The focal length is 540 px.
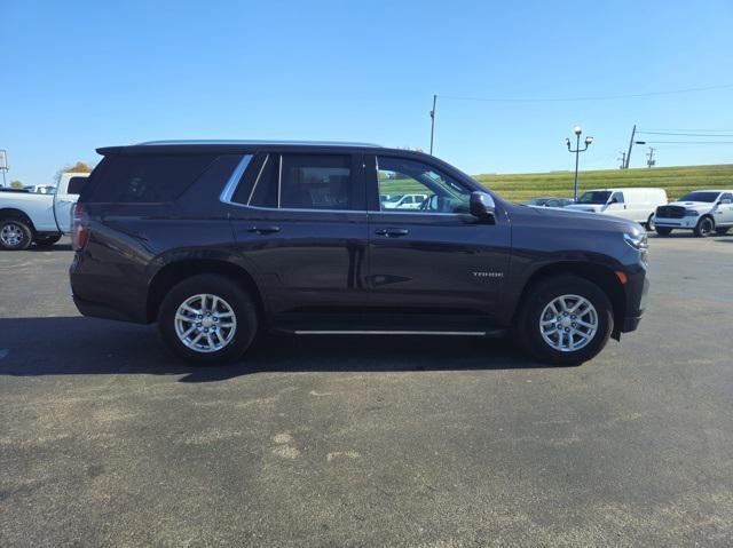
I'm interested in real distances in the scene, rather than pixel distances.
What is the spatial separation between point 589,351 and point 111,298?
4371 millimetres

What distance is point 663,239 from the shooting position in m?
21.9

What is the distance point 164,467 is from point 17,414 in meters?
1.48

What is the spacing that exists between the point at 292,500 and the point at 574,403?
238cm

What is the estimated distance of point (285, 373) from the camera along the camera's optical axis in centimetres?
469

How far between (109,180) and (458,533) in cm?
410

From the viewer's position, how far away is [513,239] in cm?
477

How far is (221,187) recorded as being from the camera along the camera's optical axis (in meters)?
4.76

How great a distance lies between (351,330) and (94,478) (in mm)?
2343

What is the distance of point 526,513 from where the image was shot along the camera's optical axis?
8.84 feet

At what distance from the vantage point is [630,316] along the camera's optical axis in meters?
4.93

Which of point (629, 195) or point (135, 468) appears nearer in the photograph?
point (135, 468)

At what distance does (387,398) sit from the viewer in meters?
4.14

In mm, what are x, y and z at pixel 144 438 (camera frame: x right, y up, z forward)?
(-1419, -1056, 3443)

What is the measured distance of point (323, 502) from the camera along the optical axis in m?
2.77

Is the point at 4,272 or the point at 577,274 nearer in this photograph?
the point at 577,274

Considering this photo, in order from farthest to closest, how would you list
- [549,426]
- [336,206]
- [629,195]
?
[629,195] → [336,206] → [549,426]

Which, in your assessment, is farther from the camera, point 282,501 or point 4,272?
point 4,272

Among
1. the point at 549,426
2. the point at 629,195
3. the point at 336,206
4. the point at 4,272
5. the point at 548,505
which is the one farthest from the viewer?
the point at 629,195

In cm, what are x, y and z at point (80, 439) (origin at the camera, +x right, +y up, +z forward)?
(-182, -106, 342)

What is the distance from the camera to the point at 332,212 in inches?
187

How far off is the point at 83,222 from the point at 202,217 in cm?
106

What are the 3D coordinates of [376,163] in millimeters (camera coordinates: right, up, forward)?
(88, 1009, 4883)
